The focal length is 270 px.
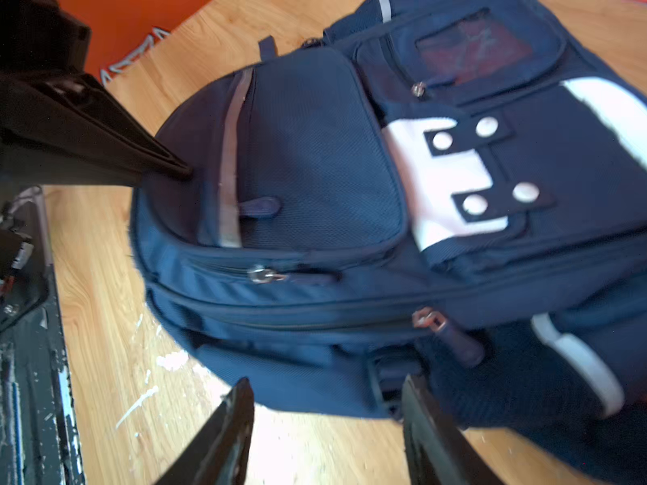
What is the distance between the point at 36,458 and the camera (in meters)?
0.278

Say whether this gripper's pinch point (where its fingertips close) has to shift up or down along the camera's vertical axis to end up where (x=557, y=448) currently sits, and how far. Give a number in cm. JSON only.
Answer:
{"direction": "down", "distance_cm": 6.7}

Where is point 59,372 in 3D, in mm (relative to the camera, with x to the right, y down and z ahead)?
(-293, 136, 310)

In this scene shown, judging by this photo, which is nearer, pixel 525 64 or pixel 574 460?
pixel 574 460

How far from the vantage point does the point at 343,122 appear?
205 millimetres

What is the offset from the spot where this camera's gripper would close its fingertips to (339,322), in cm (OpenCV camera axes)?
(0.9, -0.4, 6.5)

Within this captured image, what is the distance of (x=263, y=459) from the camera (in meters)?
0.221

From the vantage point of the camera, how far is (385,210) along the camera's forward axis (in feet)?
0.545

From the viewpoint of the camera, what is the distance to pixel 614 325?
15.1cm

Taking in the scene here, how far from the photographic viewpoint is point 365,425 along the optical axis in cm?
21.0

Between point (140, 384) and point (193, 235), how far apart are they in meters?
0.215

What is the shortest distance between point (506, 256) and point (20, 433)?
0.480 metres

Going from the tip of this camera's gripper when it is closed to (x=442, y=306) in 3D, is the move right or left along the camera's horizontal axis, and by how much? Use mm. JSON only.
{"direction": "right", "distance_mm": 68}

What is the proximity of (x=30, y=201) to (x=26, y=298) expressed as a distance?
183 millimetres

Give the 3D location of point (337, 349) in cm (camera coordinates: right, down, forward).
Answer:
(0.9, 6.3, 17.2)

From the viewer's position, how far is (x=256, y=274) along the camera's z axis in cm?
15.1

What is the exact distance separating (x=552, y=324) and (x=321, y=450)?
180 mm

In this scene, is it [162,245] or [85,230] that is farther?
[85,230]

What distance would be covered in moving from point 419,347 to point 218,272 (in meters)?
0.126

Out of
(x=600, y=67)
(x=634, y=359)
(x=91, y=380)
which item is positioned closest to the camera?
(x=634, y=359)

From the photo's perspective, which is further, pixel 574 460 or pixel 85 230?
pixel 85 230

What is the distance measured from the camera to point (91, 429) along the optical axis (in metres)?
0.272

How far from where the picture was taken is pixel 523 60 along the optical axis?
223 millimetres

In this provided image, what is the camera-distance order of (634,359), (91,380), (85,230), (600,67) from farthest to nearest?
(85,230) > (91,380) > (600,67) > (634,359)

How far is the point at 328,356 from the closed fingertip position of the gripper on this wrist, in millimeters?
78

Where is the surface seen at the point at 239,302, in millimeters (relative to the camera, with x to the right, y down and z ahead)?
(-48, 32, 158)

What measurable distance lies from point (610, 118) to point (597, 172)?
0.163ft
